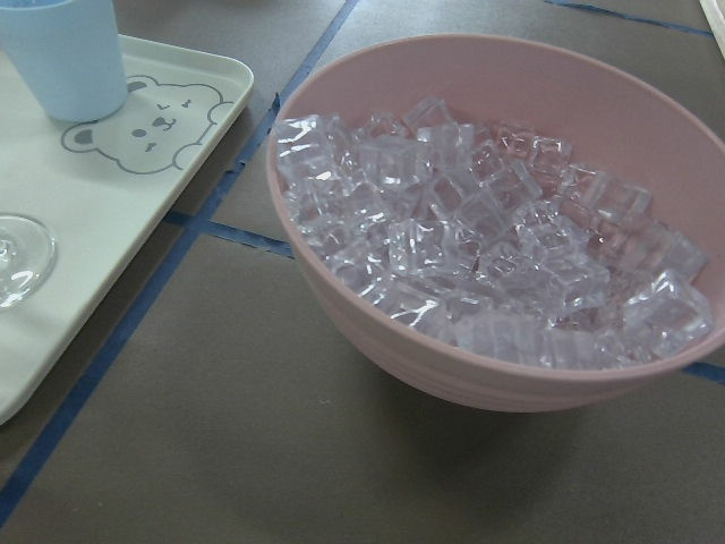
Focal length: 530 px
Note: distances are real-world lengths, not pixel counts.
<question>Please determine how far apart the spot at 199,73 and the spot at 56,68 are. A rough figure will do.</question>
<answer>107 millimeters</answer>
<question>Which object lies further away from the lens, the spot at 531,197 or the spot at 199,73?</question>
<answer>the spot at 199,73</answer>
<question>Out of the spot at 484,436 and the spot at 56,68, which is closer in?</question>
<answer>the spot at 484,436</answer>
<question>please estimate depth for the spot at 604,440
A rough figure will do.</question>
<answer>244 millimeters</answer>
